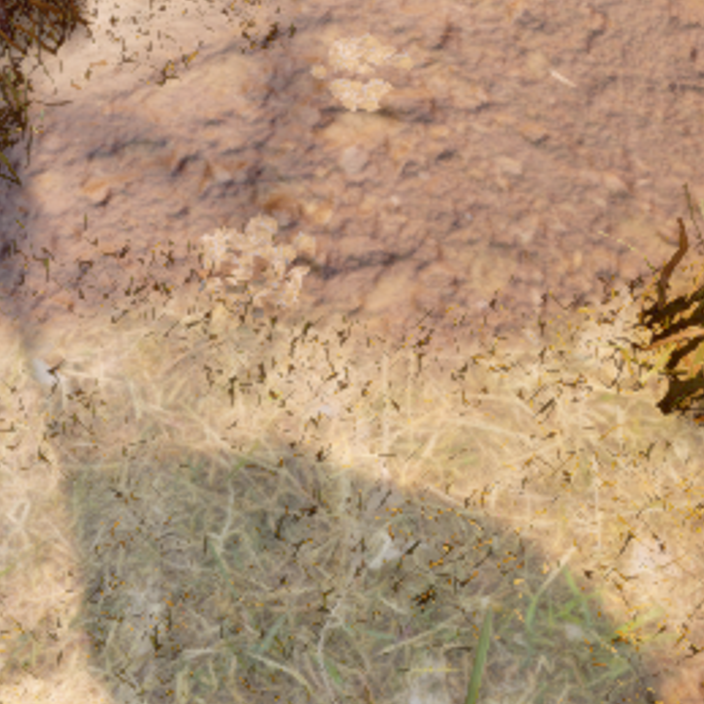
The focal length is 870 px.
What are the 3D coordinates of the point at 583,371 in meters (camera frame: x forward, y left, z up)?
(5.01, -1.28, -0.12)

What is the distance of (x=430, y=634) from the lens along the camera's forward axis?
12.9ft

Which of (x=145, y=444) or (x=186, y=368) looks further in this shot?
(x=186, y=368)

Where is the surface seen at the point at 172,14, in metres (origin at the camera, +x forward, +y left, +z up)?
(6.25, 1.31, 2.40)

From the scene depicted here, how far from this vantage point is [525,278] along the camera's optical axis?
17.1 ft

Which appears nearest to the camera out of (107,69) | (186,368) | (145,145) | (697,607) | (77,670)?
(77,670)

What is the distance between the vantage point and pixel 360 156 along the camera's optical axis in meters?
5.57

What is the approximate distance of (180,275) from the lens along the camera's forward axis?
506 centimetres

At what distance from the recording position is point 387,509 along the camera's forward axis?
427 centimetres

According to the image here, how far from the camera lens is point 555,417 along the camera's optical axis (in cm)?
479

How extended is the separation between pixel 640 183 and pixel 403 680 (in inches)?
142

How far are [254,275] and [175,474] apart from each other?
1352mm

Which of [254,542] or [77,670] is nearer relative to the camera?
[77,670]

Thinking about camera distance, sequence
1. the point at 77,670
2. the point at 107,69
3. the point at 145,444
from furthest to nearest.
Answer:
the point at 107,69 → the point at 145,444 → the point at 77,670

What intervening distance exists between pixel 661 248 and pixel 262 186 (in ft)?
8.23

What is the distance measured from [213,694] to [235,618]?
1.15 ft

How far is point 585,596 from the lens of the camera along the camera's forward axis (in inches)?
162

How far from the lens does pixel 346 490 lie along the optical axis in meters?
4.35

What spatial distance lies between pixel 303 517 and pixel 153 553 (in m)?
0.74

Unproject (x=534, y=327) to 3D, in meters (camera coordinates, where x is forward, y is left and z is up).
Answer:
(5.07, -1.02, 0.13)

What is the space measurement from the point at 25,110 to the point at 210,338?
6.91 feet

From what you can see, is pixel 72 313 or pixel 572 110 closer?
pixel 72 313

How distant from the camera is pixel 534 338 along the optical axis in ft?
15.9
